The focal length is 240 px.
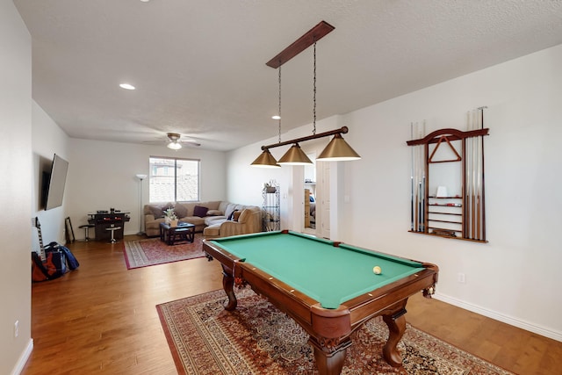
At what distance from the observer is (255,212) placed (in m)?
6.19

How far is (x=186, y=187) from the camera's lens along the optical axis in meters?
8.13

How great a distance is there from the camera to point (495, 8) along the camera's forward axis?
175 cm

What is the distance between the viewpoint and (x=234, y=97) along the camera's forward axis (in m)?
3.52

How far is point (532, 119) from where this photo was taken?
240 centimetres

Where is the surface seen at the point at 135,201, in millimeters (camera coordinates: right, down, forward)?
(-4353, 421, 7238)

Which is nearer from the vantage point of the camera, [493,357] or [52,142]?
[493,357]

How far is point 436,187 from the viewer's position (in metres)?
3.08

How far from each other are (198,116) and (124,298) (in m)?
3.07

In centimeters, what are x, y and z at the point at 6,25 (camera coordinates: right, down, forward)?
(-184, -109, 162)

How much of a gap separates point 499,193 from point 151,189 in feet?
26.5

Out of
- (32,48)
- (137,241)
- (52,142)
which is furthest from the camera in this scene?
(137,241)

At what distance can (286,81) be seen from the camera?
298cm

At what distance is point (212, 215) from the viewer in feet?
25.5

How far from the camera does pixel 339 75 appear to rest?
2.82 m

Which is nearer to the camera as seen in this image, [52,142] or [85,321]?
[85,321]

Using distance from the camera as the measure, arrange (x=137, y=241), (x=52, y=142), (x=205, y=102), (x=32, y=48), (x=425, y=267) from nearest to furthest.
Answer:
(x=425, y=267) → (x=32, y=48) → (x=205, y=102) → (x=52, y=142) → (x=137, y=241)

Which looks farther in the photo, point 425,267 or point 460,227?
point 460,227

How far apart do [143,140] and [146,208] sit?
1.88 meters

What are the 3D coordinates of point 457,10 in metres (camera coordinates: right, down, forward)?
(1.30, -1.30, 1.78)

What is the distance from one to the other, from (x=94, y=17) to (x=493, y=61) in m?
3.70

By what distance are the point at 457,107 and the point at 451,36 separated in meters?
1.08

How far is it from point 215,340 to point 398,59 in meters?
3.27
